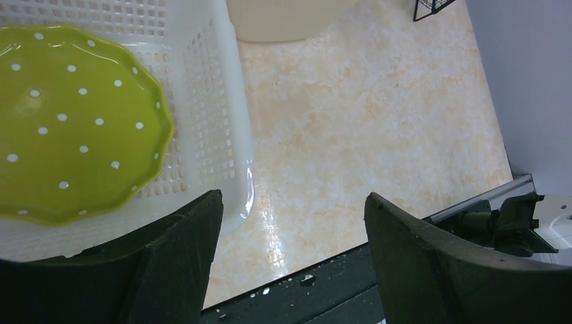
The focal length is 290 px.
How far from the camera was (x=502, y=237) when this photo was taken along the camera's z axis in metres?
0.459

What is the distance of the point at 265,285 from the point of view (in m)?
0.375

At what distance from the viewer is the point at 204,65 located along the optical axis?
30.7 centimetres

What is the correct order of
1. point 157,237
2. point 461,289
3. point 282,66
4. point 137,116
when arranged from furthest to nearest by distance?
1. point 282,66
2. point 137,116
3. point 157,237
4. point 461,289

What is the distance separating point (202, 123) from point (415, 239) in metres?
0.278

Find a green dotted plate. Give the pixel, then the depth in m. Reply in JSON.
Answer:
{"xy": [68, 121], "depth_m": 0.288}

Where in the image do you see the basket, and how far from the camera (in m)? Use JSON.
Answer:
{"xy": [216, 101], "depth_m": 0.297}

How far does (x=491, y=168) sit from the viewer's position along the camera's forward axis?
646 millimetres

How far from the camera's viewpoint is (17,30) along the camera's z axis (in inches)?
10.68

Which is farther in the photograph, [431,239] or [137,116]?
[137,116]

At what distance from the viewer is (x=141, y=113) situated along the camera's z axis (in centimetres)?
31.9

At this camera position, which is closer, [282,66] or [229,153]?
[229,153]

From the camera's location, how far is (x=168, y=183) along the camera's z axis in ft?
1.105

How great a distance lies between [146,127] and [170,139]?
0.031 m

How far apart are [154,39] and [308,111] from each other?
0.224 metres

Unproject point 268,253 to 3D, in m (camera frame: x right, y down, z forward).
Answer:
(-0.030, 0.120, 0.382)

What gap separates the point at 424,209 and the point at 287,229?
0.279m

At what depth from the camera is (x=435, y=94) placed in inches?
23.31

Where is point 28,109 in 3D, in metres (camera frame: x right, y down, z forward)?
(-0.250, -0.050, 0.275)
